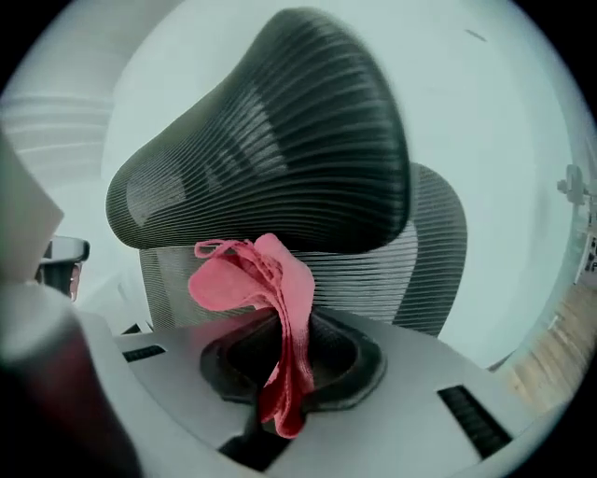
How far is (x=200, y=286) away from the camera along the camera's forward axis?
0.107 metres

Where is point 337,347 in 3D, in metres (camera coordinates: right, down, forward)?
(0.022, 0.063, 0.066)

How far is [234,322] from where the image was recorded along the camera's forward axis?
7.0 cm

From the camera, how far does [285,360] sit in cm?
8.5

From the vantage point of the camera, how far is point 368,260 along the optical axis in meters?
0.121

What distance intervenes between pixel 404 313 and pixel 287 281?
0.124 m

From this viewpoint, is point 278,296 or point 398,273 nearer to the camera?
point 278,296

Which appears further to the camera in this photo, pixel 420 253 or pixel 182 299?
pixel 182 299

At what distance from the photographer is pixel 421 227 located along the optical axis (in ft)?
0.343

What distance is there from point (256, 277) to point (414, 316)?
0.506ft

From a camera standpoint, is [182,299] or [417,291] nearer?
[417,291]

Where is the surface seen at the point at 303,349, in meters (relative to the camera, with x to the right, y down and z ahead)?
(0.003, 0.082, 0.086)

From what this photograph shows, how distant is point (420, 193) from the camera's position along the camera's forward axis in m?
0.100

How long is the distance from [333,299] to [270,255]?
3.25 inches

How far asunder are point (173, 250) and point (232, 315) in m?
0.153

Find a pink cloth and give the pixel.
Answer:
(296, 288)

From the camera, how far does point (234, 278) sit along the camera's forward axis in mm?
106

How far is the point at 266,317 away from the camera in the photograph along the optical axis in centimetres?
8.0
